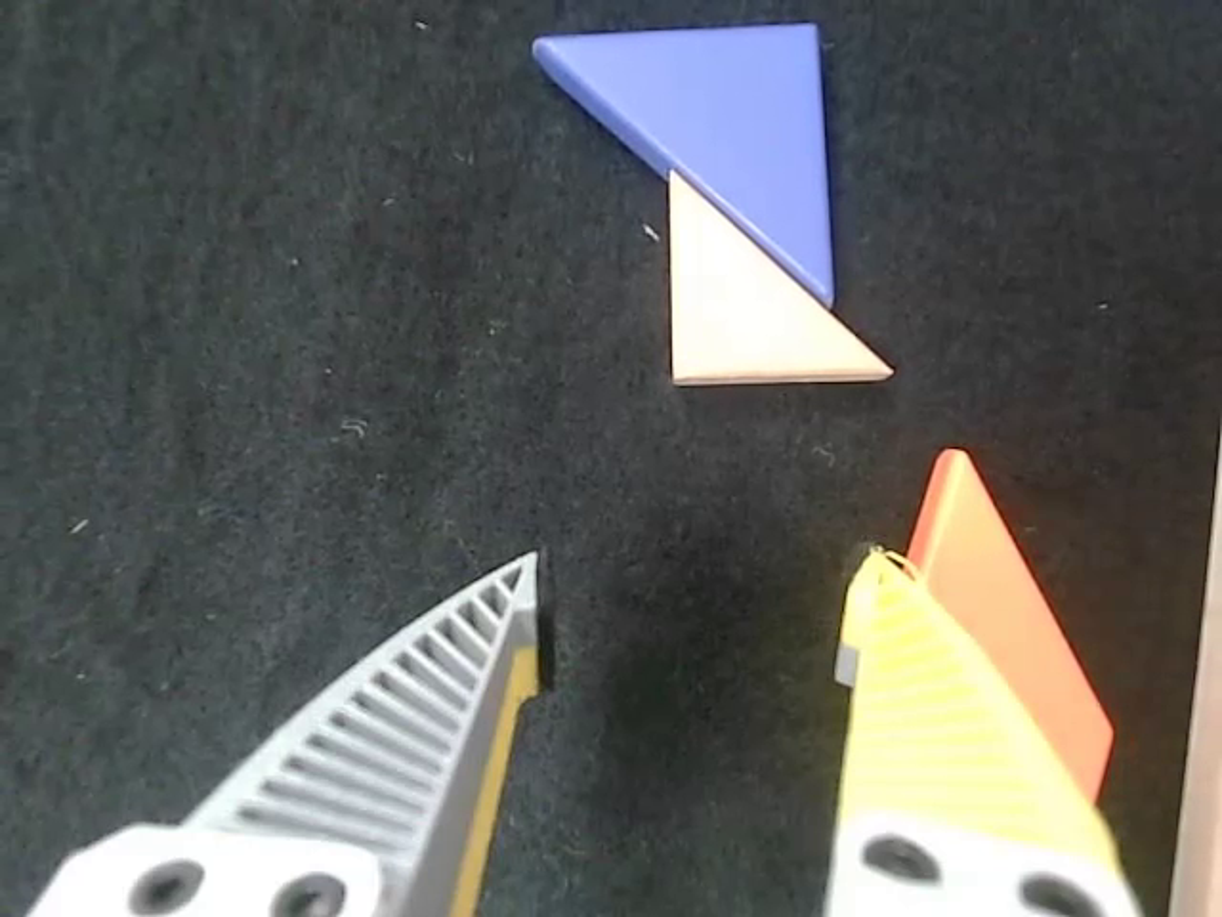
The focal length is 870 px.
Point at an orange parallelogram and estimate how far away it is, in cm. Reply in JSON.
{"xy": [1003, 595], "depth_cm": 13.2}
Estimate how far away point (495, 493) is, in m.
0.148
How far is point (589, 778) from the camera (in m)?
0.143
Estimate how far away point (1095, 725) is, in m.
0.133
